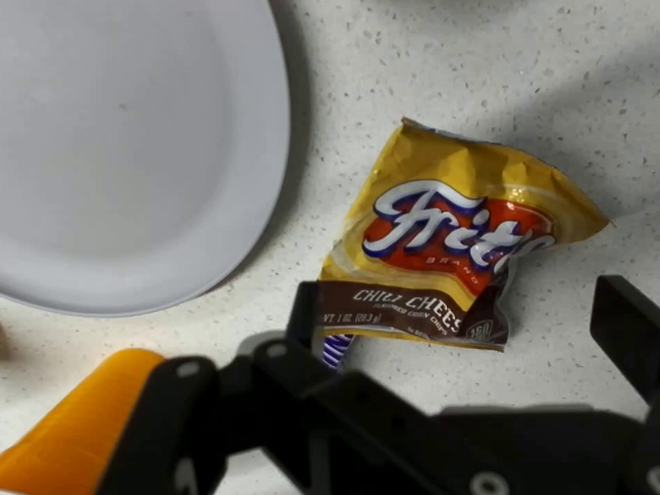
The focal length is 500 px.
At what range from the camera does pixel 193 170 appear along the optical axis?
272mm

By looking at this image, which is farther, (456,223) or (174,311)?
(174,311)

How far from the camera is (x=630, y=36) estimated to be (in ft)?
0.690

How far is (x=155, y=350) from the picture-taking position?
34.4 centimetres

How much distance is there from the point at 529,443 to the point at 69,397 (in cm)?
29.7

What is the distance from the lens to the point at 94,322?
341 millimetres

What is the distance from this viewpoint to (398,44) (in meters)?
0.229

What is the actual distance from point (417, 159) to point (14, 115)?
22.0 centimetres

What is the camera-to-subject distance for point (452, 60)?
0.748 feet

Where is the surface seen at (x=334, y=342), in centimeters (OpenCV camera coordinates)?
(0.3, 5.2, 27.6)

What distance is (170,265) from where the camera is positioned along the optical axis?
29.9cm

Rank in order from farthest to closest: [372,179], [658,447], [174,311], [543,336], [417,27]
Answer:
1. [174,311]
2. [543,336]
3. [417,27]
4. [372,179]
5. [658,447]

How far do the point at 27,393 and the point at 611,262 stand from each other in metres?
0.403

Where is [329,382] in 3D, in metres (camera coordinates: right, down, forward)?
(0.000, 0.026, 0.097)

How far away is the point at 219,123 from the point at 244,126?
0.014m

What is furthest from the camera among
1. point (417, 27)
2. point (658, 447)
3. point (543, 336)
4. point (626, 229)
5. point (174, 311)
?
point (174, 311)

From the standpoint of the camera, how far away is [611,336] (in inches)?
5.62

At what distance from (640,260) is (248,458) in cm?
29.8

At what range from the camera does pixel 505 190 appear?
0.658 feet

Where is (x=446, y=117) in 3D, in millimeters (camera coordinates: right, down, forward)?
(57, -63, 240)

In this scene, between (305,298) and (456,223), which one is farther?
(456,223)

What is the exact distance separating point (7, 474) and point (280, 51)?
0.233 metres

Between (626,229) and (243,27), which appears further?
(626,229)
